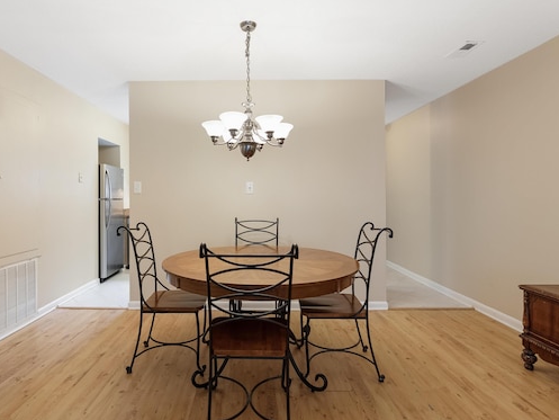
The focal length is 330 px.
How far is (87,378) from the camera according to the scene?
1.98m

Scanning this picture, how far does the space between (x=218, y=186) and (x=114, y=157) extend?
8.49 ft

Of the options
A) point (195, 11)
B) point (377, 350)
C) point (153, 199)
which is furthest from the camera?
point (153, 199)

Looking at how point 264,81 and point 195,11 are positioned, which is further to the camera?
point 264,81

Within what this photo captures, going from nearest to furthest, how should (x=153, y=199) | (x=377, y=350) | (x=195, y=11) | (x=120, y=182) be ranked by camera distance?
(x=195, y=11) → (x=377, y=350) → (x=153, y=199) → (x=120, y=182)

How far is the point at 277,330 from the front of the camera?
179 centimetres

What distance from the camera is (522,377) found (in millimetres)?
2236

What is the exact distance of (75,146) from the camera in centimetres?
361

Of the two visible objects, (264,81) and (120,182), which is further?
(120,182)

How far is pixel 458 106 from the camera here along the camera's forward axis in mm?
3779

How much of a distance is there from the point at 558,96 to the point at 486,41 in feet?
2.21

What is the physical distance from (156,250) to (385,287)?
241 cm

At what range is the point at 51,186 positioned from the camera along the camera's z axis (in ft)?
10.3

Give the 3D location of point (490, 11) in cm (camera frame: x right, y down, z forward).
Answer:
(136, -129, 230)

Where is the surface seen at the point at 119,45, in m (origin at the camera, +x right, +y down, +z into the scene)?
(-1.27, -1.30, 2.50)

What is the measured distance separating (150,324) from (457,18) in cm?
336

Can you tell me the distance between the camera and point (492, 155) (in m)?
3.33

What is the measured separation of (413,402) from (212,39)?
2747mm

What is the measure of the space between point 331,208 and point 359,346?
137cm

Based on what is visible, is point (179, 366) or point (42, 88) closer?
point (179, 366)

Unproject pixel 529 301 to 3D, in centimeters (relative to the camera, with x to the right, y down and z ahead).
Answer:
(165, 61, 237)

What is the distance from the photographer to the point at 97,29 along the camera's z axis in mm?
2265

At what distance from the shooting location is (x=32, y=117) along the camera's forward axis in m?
2.81
